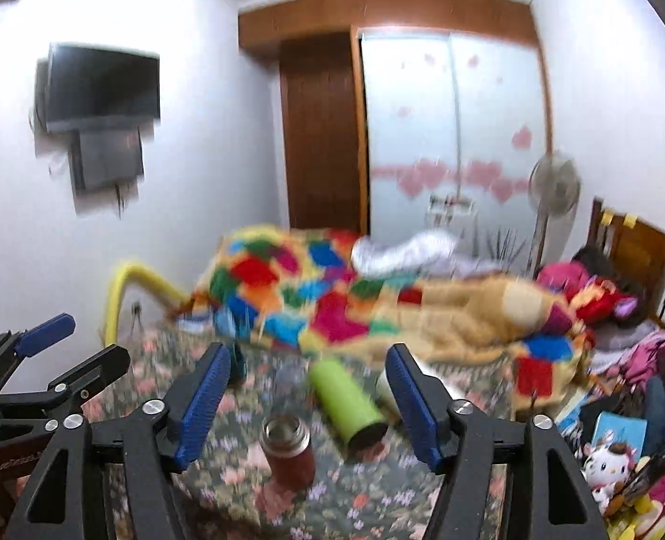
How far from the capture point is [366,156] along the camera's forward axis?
7.126ft

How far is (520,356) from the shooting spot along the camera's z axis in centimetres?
61.4

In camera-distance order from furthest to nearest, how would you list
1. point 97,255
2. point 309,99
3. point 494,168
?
point 309,99 → point 494,168 → point 97,255

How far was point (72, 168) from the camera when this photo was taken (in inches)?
34.74

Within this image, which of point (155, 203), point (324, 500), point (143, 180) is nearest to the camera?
point (324, 500)

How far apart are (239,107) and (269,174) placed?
81.6 cm

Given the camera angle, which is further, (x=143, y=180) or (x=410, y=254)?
(x=143, y=180)

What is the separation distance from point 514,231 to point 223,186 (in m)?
2.357

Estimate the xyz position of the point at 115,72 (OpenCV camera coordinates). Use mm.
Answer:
(-1051, -1018, 912)

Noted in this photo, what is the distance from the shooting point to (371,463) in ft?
1.175

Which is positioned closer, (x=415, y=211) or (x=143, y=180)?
(x=143, y=180)

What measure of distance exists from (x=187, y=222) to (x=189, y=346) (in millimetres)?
1267

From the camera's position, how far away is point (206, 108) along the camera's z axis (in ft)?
5.833

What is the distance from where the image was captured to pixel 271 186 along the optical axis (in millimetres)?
2938

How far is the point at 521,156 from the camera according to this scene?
1.818m

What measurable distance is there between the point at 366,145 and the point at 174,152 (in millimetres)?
1413

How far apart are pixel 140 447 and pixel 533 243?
2.333 meters

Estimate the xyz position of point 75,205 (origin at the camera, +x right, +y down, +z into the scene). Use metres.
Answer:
(-1.171, -0.309, 0.940)

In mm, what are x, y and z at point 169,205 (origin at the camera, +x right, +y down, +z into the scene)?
(-1005, -414, 1595)

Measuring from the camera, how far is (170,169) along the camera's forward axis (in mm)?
1548

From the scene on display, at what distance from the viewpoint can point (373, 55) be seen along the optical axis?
1.853 metres

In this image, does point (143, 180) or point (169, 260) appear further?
point (169, 260)

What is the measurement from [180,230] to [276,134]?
5.670ft
